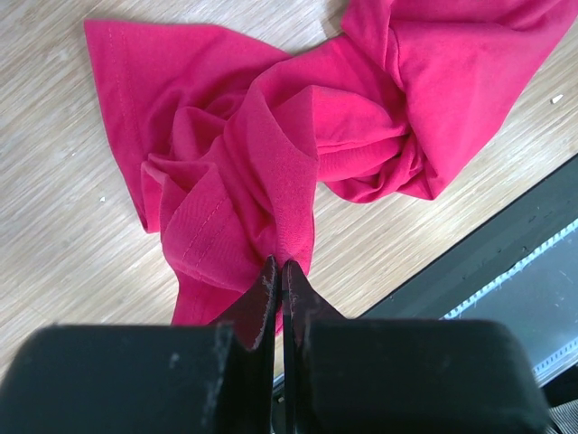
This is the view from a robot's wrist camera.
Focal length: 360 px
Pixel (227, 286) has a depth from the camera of 0.156 m.
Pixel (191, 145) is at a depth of 0.233 m.
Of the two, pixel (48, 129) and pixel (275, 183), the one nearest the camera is pixel (275, 183).
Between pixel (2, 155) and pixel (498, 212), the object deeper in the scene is pixel (498, 212).
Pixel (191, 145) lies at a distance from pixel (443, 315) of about 0.415 m.
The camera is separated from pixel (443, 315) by 0.485 m.
